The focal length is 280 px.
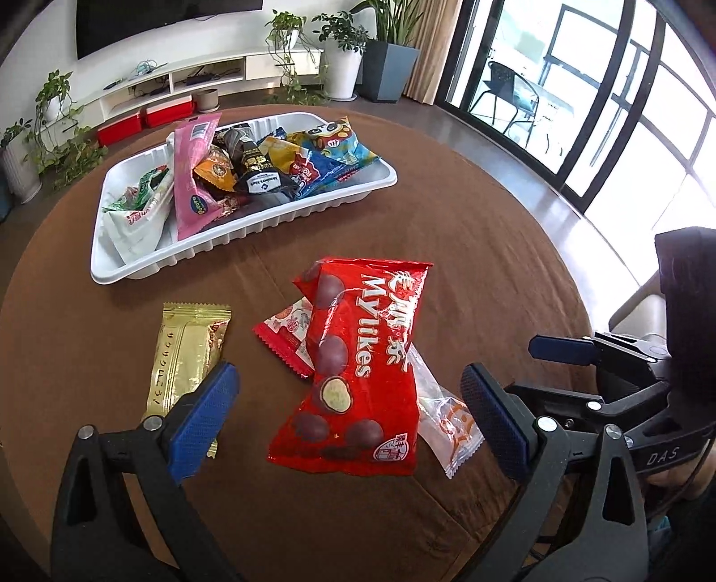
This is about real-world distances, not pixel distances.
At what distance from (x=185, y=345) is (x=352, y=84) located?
220.3cm

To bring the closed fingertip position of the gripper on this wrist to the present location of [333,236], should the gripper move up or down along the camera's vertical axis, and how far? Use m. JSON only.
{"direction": "up", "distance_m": 0.076}

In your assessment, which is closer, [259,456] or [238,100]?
[259,456]

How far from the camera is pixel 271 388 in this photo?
0.147 metres

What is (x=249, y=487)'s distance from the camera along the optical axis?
4.35 inches

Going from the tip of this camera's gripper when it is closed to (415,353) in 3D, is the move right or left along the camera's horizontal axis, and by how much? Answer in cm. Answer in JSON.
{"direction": "right", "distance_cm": 4.2}

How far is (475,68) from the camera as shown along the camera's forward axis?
1.694 meters

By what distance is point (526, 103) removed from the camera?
5.126 feet

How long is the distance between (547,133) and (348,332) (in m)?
2.499

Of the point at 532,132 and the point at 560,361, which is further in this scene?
the point at 532,132

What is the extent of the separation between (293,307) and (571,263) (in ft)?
5.149

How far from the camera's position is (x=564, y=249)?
118.3 centimetres

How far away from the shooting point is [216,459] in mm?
116

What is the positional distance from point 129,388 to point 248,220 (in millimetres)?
141

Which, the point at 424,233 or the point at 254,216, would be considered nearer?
the point at 254,216

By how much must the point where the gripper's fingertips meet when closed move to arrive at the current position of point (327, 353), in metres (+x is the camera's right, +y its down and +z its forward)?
(-0.009, -0.007, -0.018)

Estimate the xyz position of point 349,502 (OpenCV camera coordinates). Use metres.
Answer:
(0.001, 0.114, 0.113)

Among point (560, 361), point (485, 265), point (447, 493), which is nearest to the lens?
point (447, 493)

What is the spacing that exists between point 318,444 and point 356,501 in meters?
0.047

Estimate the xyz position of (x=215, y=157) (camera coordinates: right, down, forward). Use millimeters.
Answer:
(-117, -114, 204)

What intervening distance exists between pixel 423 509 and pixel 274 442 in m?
0.091

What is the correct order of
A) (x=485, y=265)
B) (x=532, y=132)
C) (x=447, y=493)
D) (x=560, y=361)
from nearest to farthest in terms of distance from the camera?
(x=447, y=493) → (x=560, y=361) → (x=485, y=265) → (x=532, y=132)

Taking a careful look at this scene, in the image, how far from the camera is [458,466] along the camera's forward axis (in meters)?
0.117

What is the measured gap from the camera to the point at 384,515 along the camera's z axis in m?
0.110

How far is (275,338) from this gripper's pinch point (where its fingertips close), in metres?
0.051

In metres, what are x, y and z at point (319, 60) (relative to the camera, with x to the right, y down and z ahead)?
(-0.200, -1.546, 1.416)

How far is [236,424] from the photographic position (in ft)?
0.428
